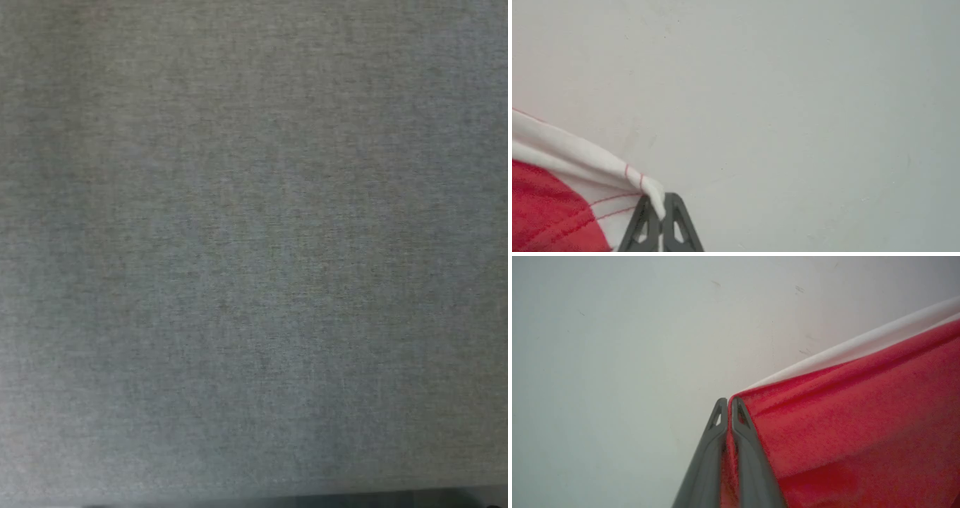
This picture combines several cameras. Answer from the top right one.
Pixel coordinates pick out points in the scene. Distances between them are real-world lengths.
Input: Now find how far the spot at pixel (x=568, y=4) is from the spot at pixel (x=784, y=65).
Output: About 17.4 centimeters, straight-line.
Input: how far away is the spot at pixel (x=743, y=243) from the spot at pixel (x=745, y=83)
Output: Just about 13.7 centimeters.
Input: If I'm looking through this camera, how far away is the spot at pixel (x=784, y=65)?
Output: Estimated at 26.4 centimeters.
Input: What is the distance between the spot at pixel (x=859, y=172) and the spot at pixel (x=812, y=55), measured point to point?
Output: It comes to 10.1 centimeters.
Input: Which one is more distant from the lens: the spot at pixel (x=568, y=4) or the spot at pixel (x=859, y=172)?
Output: the spot at pixel (x=859, y=172)
